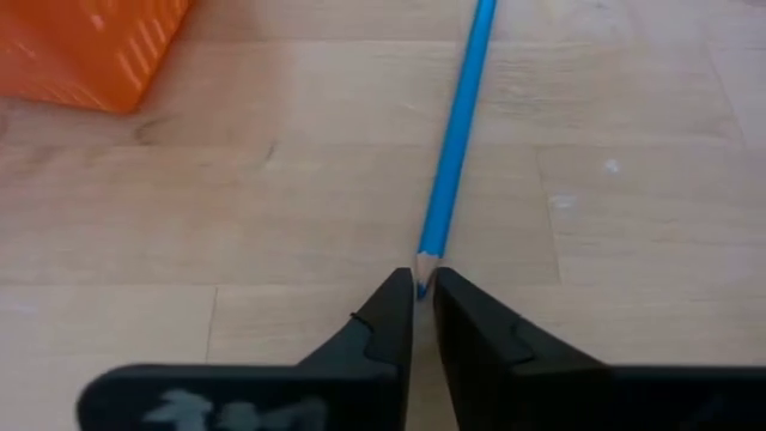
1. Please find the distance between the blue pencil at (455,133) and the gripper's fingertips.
approximately 5.3 cm
